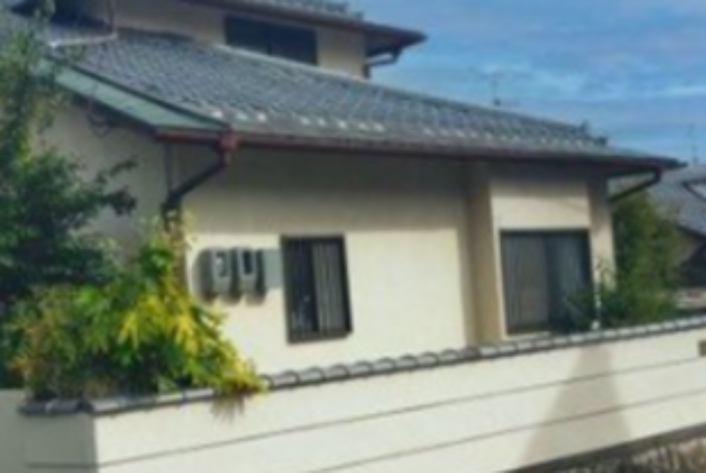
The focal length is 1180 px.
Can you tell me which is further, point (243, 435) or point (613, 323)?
point (613, 323)

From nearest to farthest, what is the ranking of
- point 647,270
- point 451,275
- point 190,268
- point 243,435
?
point 243,435, point 190,268, point 451,275, point 647,270

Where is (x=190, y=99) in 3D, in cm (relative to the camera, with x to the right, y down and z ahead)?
(-147, -124, 1065)

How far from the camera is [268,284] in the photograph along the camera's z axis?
35.4 ft

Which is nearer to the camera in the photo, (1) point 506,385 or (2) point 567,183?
(1) point 506,385

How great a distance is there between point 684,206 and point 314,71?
32.4 feet

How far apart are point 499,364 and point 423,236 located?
8.40 feet

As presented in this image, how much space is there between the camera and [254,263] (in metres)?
10.5

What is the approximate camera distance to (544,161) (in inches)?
535

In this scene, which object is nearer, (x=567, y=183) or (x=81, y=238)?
(x=81, y=238)

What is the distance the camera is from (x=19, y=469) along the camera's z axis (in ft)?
24.7

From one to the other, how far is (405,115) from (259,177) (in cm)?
266

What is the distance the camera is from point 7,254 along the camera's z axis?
886cm

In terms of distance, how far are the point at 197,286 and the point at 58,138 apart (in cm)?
217

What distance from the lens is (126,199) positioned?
10184 mm

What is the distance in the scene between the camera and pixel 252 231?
1081cm

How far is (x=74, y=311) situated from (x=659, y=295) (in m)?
8.78

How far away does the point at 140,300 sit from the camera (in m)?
7.72

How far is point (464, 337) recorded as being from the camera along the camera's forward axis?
13.1 m

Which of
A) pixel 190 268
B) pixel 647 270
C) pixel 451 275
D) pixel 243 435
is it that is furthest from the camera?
pixel 647 270

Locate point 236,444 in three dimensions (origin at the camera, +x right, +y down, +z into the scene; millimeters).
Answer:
(-798, 1425, 8055)

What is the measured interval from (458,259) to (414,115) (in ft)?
5.45

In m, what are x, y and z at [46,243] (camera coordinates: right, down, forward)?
(-2.41, 0.05, 9.16)
